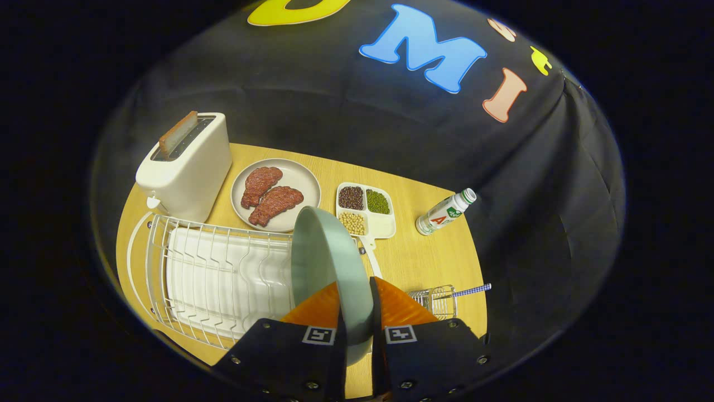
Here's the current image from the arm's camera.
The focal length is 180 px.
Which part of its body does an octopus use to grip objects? An octopus grips objects with the suckers on its arms.
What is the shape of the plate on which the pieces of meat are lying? Round
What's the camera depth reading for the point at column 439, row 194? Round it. Around 64 centimetres.
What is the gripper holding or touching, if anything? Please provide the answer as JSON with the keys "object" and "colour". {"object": "bowl or plate", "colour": "pale green"}
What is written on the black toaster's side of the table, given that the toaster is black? The toaster is not black but white, and no writing is plainly visible on that side of the table.
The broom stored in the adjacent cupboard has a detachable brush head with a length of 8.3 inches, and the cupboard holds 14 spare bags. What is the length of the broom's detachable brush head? The broom's detachable brush head is 8.3 inches long.
